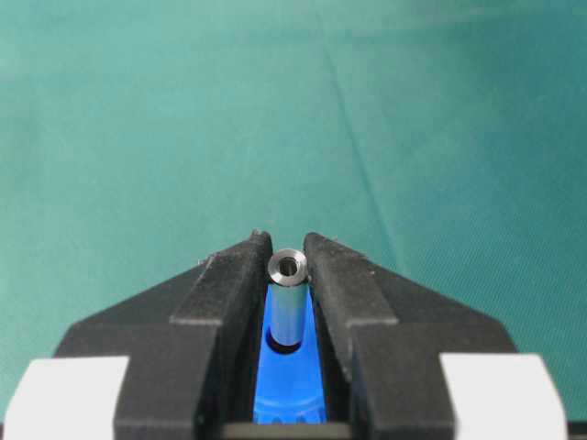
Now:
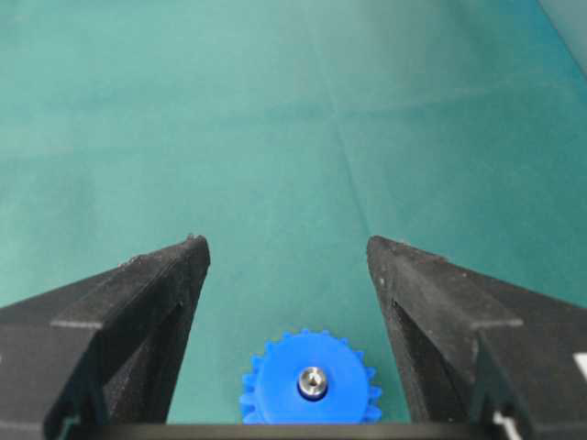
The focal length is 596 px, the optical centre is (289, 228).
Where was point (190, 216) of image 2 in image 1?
[157, 150]
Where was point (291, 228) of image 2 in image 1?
[273, 164]
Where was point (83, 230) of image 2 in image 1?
[31, 164]
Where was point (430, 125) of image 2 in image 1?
[436, 49]
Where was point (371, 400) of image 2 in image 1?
hidden
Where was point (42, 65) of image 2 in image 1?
out of view
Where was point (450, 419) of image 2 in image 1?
on the gripper
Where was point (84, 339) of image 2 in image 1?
on the gripper
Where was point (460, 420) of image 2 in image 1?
on the gripper
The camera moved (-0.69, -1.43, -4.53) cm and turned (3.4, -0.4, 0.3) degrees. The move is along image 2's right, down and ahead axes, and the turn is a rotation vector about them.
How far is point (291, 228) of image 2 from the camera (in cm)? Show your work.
In image 1: (273, 164)
Lens distortion: small
Without the rotation = (273, 164) rotated by (-3.4, 0.4, -0.3) degrees = (277, 200)
Parallax in y = 200 - 228 = -28 px
Pixels from centre = 200 - 228 = -28 px
Depth = (focal length × move down - pixels from centre × move ahead) / parallax = (596 × (-1.43) - (-28) × (-4.53)) / (-28) = (-852.28 - 126.84) / (-28) = -979.12 / (-28) = 35.0 cm
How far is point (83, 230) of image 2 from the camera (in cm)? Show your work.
In image 1: (31, 164)
Lens distortion: small
Without the rotation = (31, 164) rotated by (-3.4, 0.4, -0.3) degrees = (37, 201)
Parallax in x = 37 - 83 = -46 px
Pixels from centre = 37 - 289 = -252 px
Depth = (focal length × move right - pixels from centre × move ahead) / parallax = (596 × (-0.69) - (-252) × (-4.53)) / (-46) = (-411.24 - 1141.56) / (-46) = -1552.8 / (-46) = 33.8 cm
